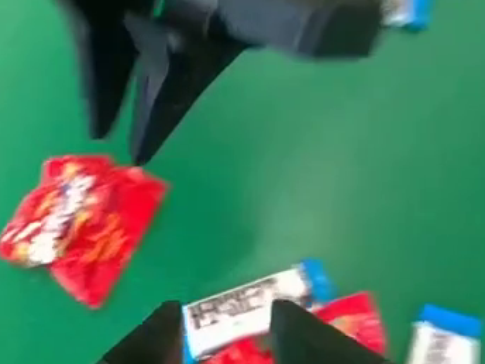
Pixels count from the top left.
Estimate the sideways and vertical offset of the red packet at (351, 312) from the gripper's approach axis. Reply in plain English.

Aligning the claw with the red packet at (351, 312) in the gripper's frame takes 7.4 cm right and 6.0 cm down.

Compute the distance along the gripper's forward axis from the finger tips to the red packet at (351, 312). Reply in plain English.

Along where the gripper points, the separation between its tips and the red packet at (351, 312) is 11.6 cm.

